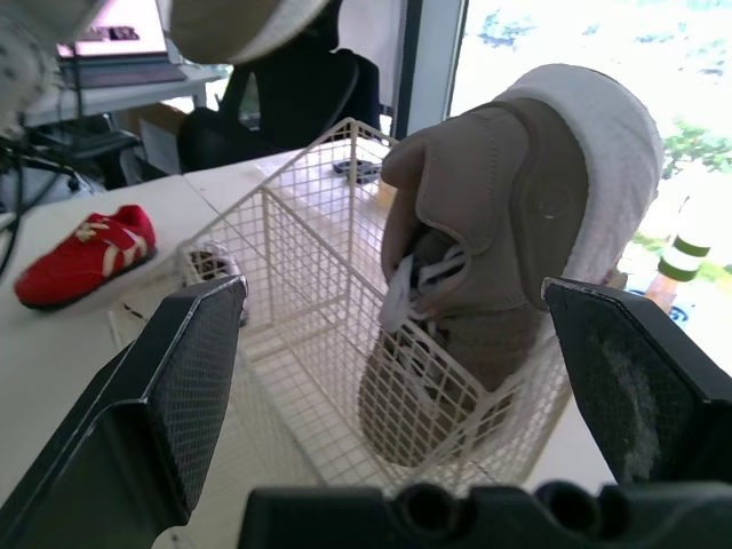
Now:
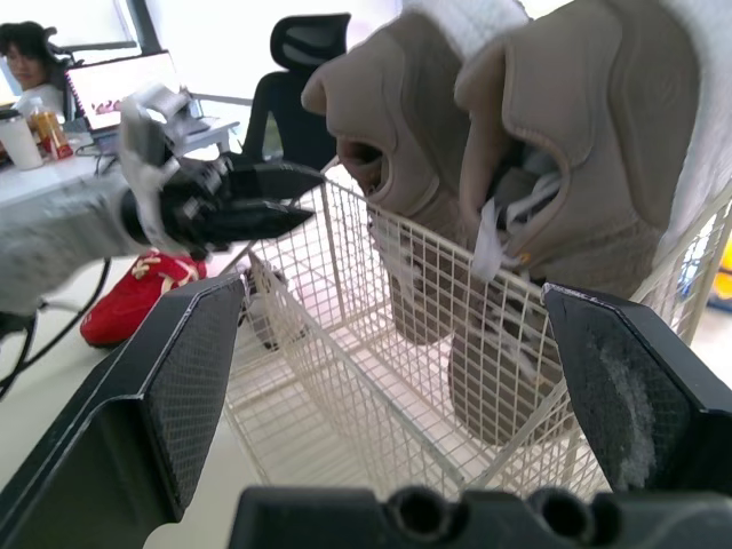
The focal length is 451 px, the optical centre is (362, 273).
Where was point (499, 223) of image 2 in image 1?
[412, 280]
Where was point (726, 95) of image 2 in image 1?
[607, 212]
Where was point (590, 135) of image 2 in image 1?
[490, 230]
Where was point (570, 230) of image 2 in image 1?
[468, 301]
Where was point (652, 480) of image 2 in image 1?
on the gripper
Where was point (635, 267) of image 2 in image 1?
[521, 337]
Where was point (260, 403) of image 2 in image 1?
hidden
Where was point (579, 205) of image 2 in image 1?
[477, 283]
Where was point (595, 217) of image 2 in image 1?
[489, 295]
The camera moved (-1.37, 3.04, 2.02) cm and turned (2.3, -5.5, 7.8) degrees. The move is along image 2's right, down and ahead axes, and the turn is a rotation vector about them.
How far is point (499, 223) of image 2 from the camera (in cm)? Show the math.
Same point in image 1: (412, 280)
Lens distortion: small
With the camera's turn undone = (412, 280) rotated by (-2.3, 5.5, -7.8) degrees = (458, 288)
Shift in y = 288 − 223 = 65 px
Pixels from centre = 288 − 273 = 15 px
Depth = (focal length × move down − pixels from centre × move ahead) ÷ shift = (451 × 3.04 − 15 × 2.02) ÷ 65 = (1371.04 − 30.3) ÷ 65 = 1340.74 ÷ 65 = 20.6 cm
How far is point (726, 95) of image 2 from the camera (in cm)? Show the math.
Same point in image 1: (607, 212)
Lens distortion: too large to triangulate
Depth ≈ 15.9 cm
